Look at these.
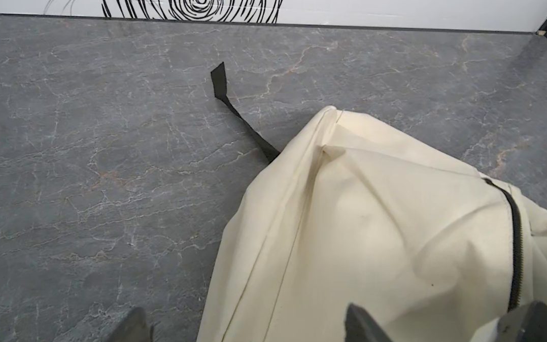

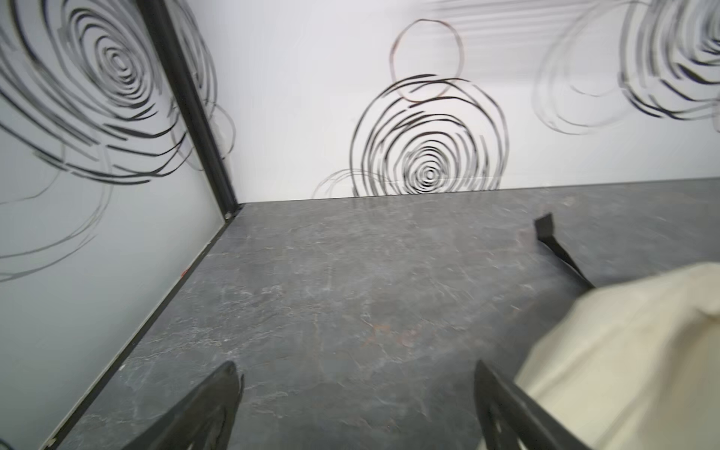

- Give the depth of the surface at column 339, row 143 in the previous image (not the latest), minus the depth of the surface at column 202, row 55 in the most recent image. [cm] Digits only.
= -7.2
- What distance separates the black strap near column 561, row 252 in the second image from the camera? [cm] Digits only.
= 33.6
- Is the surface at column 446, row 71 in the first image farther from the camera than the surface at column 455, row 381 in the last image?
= Yes
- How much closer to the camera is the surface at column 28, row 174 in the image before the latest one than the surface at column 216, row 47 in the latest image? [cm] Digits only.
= 10.0
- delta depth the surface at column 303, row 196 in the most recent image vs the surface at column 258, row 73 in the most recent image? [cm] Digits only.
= 10.6
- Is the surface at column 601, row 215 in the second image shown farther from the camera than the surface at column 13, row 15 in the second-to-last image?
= No
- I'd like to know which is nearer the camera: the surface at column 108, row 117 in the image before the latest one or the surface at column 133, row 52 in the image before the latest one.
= surface at column 108, row 117 in the image before the latest one
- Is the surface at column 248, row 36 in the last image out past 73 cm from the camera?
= No
